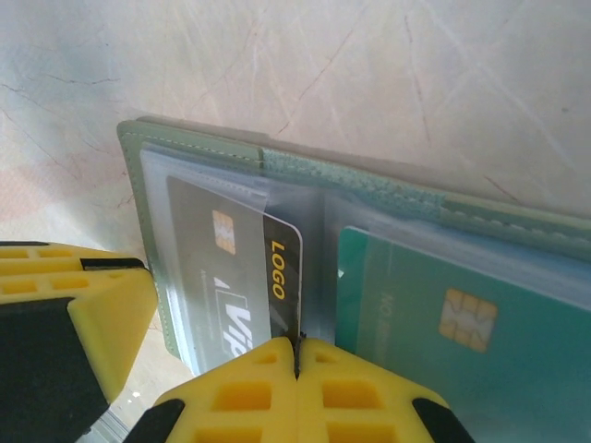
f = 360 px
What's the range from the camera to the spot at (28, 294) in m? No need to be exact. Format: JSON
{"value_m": 0.09}
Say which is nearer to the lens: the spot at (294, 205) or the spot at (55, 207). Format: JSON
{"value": "spot at (294, 205)"}
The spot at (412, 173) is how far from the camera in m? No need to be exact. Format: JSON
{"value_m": 0.07}
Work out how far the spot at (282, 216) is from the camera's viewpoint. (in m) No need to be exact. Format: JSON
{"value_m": 0.08}
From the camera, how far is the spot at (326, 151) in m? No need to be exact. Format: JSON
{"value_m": 0.08}
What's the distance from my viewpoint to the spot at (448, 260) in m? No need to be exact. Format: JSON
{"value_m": 0.07}
